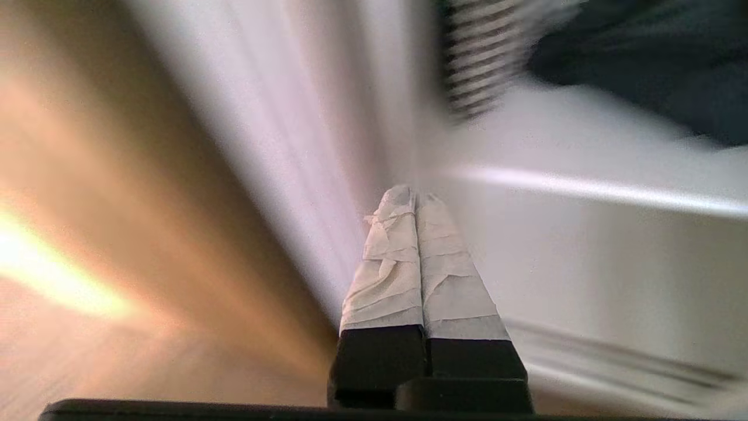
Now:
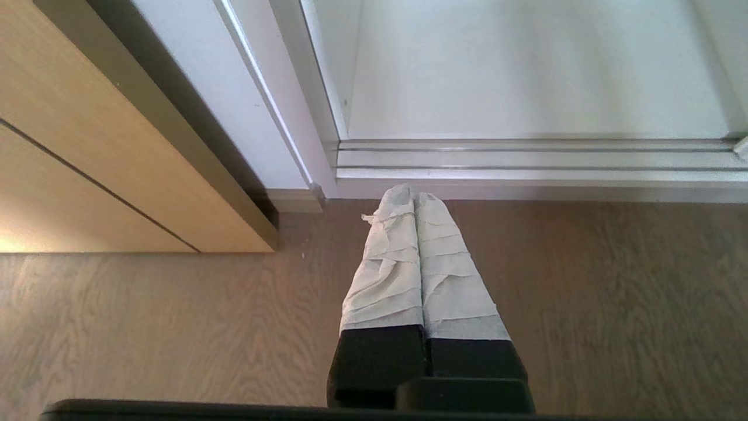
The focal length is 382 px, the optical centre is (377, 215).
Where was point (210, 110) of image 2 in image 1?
[326, 286]
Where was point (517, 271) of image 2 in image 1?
out of view
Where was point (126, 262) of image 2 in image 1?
[225, 357]
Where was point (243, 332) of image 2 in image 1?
out of view
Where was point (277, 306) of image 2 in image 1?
out of view
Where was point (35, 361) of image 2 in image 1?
out of view
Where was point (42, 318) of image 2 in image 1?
[154, 387]
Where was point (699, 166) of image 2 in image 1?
out of view
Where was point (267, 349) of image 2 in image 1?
out of view
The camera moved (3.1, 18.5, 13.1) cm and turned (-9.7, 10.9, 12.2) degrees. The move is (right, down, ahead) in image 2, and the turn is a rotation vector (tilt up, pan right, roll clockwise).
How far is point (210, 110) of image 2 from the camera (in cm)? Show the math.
In image 1: (326, 286)
Lens distortion: small
Corrected for the turn = (326, 286) rotated by (9.7, -10.9, -12.2) degrees = (261, 240)
Disparity in y = 240 - 110 = 130 px
Pixels from centre = 240 - 215 = 25 px
Depth = (focal length * move down - pixels from centre * move ahead) / disparity = (382 * 18.5 - 25 * 13.1) / 130 = (7067 - 327.5) / 130 = 6739.5 / 130 = 51.8 cm
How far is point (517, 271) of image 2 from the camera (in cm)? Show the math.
In image 1: out of view, so can't triangulate
Estimated depth ≈ 68.9 cm
